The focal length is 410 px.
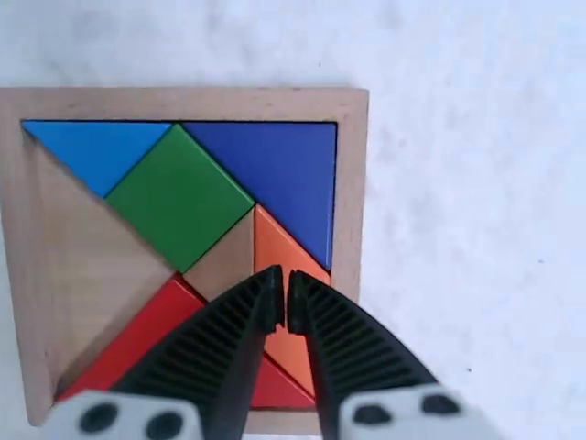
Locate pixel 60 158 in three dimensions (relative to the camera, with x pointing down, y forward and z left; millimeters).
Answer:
(-20, 131, 77)

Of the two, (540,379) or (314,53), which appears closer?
(314,53)

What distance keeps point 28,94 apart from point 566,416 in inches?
8.61

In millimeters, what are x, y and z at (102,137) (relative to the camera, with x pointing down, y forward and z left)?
(-26, 130, 63)

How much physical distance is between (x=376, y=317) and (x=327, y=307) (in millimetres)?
47

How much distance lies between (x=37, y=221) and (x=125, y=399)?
9.5cm

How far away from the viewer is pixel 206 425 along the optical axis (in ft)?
0.243

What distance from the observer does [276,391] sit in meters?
0.146

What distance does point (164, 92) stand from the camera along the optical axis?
12.7cm

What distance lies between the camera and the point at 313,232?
134 millimetres

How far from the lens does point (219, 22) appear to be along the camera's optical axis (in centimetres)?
13.0

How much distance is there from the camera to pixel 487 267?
0.473 feet

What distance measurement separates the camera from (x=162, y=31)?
13.1cm

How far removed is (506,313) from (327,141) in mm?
89

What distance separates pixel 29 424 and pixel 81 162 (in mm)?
109

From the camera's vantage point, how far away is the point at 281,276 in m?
0.128

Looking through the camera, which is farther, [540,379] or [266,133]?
[540,379]

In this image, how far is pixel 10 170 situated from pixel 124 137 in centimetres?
4.4

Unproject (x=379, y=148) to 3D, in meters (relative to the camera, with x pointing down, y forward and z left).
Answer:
(-0.024, 0.137, -0.025)

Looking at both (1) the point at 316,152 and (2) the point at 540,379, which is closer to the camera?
(1) the point at 316,152

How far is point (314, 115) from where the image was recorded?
0.128 m
